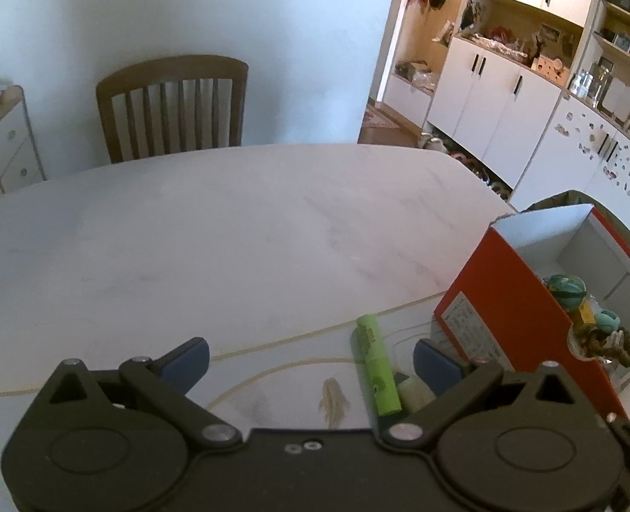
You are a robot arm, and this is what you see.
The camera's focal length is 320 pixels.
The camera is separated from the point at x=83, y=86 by 69.3 centimeters.
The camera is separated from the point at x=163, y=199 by 32.8 centimeters.
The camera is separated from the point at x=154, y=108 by 80.6 centimeters.
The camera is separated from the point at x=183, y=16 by 69.9 centimeters.
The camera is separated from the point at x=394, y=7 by 214.4 centimeters.
